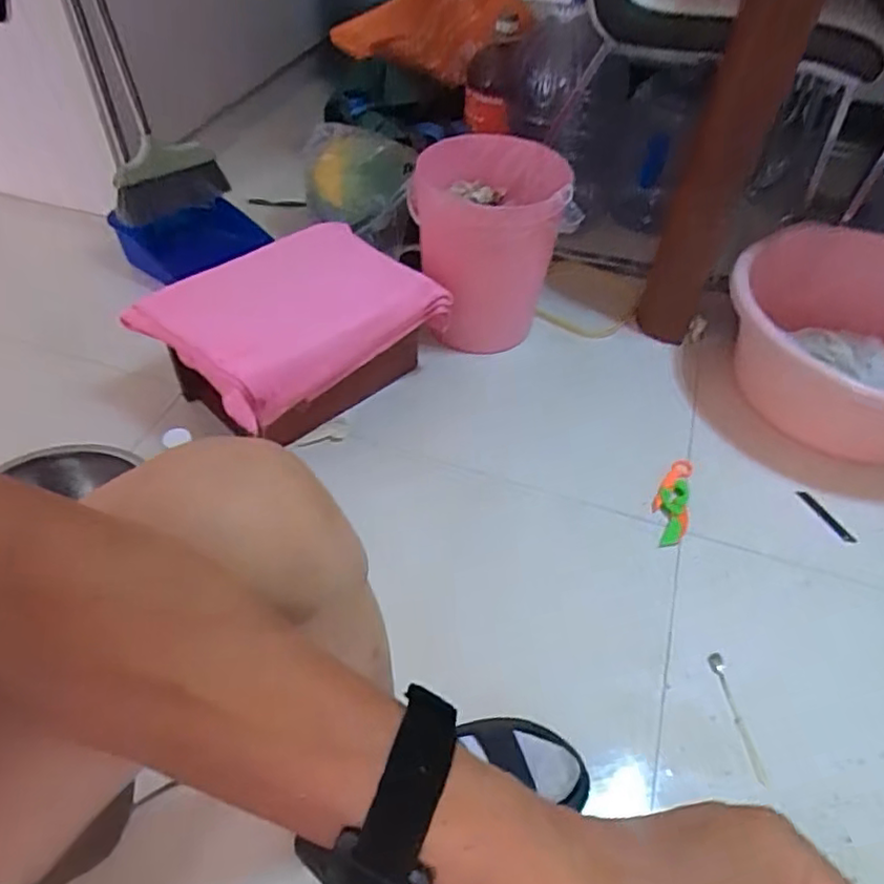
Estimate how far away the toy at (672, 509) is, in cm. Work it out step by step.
Edge pixels: (674, 462), (668, 547)
Real size ≈ 13.0 cm
Apparent size = √((674 − 668)² + (547 − 462)²) = 85 px
Focal length ≈ 650 px
Distance from the camera = focal length × real size ÷ apparent size = 650 × 13.0 ÷ 85 = 99.4 cm
